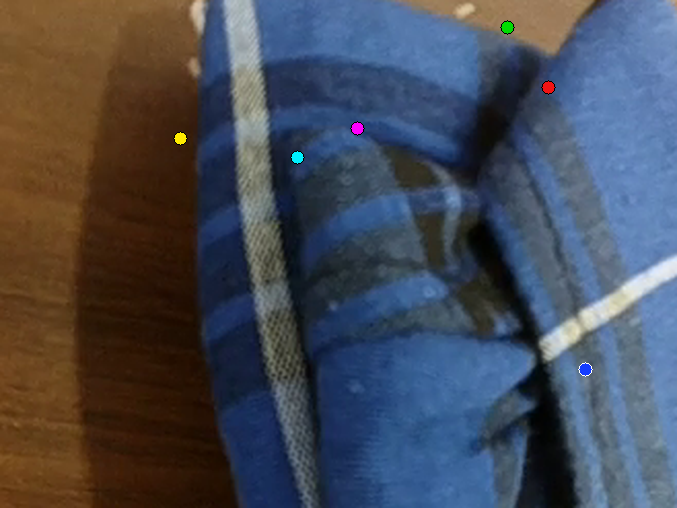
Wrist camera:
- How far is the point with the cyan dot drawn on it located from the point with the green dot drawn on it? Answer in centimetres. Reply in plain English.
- Roughly 8.0 cm.
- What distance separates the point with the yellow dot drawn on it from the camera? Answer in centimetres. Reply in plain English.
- Close to 11.6 cm.
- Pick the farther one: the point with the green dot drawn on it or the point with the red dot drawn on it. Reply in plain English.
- Probably the point with the green dot drawn on it.
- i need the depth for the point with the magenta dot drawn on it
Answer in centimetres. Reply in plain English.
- Somewhere near 9.7 cm.
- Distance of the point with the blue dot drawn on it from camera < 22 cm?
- yes
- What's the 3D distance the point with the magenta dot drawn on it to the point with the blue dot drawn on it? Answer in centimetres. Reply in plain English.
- approx 4.6 cm
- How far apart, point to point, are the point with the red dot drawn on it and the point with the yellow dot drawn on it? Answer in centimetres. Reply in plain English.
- About 6.1 cm.
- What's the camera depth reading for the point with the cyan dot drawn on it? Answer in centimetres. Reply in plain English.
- 8.8 cm, roughly.
